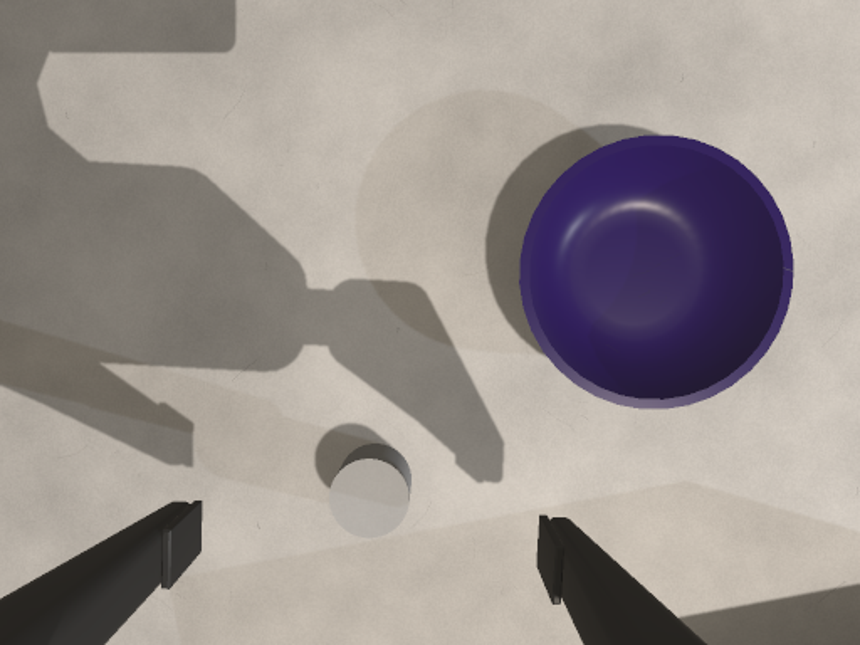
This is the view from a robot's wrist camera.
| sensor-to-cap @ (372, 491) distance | 164 mm. |
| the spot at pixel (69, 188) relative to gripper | Left: 103 mm / up: 100 mm / forward: 38 mm. |
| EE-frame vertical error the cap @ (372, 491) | Up: 6 mm. |
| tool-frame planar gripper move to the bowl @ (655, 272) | Right: 90 mm / up: 72 mm. |
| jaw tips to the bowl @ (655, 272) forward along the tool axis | 30 mm. |
